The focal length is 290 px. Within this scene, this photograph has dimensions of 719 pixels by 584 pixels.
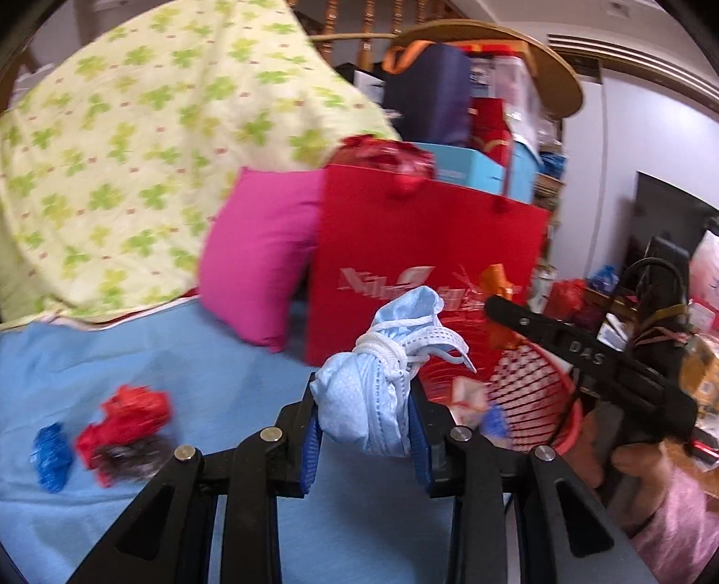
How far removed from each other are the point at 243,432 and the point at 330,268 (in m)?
0.257

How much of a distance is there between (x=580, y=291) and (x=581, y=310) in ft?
0.542

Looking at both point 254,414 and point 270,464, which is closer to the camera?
point 270,464

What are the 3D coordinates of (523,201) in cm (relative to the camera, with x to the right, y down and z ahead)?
(70.9, -40.4, 105.0)

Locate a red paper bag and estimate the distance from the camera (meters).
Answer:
(420, 248), 0.352 meters

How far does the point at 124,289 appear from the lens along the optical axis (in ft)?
2.069

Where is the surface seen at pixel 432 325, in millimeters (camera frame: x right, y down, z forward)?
(34, 16, 131)

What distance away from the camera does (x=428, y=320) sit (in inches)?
5.18

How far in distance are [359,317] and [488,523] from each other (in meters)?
0.378

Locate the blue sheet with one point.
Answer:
(174, 360)

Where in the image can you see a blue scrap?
(51,453)

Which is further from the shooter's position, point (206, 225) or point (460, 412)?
point (206, 225)

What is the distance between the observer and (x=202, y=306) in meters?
0.671

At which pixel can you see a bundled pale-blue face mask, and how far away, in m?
(377, 384), 0.100 m

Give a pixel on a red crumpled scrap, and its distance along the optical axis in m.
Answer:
(127, 415), 0.236 m

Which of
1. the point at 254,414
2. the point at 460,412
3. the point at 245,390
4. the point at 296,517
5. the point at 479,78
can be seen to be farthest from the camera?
the point at 479,78

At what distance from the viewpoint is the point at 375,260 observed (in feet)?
1.226

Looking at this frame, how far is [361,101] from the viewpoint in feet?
2.172

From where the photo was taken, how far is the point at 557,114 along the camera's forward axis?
3.503 ft

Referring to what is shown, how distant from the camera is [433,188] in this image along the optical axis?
1.032 ft

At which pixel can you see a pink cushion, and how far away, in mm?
(258, 253), 496 mm

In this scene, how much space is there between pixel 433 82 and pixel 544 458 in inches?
33.03

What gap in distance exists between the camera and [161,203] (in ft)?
2.498
